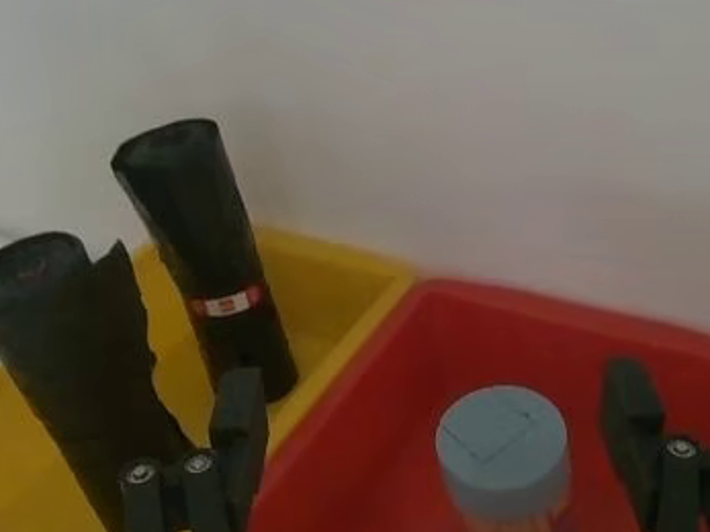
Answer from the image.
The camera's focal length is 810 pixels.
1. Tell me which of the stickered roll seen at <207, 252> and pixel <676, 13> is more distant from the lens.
the stickered roll seen at <207, 252>
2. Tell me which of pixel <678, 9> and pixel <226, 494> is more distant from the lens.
pixel <678, 9>
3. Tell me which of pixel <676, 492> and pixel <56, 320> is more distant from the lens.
pixel <56, 320>
